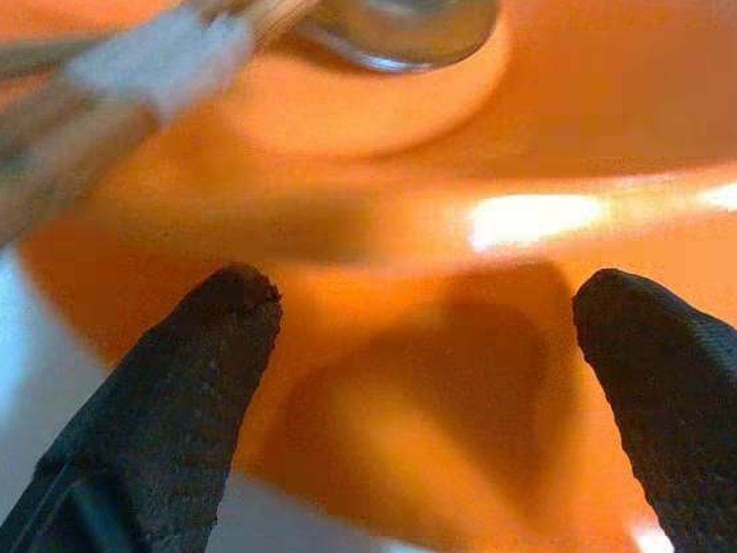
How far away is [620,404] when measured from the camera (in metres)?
0.09

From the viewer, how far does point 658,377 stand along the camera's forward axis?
79 millimetres

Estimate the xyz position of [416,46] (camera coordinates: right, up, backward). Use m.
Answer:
(0.012, 0.058, -0.133)

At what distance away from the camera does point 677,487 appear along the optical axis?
0.07m

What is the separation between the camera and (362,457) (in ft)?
0.31

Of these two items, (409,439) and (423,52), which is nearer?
(409,439)

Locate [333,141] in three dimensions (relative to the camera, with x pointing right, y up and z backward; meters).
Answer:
(-0.008, 0.031, -0.122)

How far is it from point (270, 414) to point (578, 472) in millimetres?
56

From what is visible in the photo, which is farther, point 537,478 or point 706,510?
point 537,478

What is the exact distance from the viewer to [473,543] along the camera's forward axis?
0.09m

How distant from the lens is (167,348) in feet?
0.23

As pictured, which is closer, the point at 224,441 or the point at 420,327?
the point at 224,441

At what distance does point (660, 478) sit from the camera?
3.02 inches

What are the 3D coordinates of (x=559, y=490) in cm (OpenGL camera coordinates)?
(3.3, -3.7, -9.3)

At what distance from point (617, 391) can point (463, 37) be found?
0.10m

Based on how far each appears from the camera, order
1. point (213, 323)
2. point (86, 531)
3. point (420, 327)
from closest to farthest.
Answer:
point (86, 531)
point (213, 323)
point (420, 327)

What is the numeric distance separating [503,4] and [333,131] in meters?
0.06

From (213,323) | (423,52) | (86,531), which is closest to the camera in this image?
(86,531)

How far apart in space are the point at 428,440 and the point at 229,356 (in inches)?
1.58

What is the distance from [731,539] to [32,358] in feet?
0.38

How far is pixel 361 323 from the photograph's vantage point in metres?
0.11

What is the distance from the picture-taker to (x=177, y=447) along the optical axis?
0.219ft

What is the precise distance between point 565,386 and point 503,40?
3.71 inches
